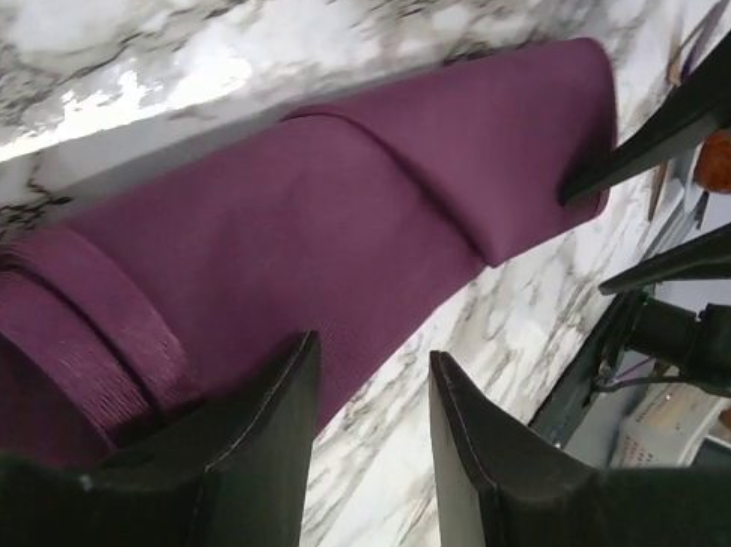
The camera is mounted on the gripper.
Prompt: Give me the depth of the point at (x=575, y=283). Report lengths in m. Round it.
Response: 0.42 metres

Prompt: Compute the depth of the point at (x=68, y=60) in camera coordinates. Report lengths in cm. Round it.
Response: 10 centimetres

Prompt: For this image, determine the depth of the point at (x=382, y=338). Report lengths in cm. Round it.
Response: 17 centimetres

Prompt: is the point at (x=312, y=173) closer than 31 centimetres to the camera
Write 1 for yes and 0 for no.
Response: 1

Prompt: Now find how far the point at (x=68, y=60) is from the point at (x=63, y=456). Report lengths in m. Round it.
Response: 0.07 metres

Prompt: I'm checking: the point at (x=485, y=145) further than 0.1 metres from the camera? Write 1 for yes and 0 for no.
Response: 1

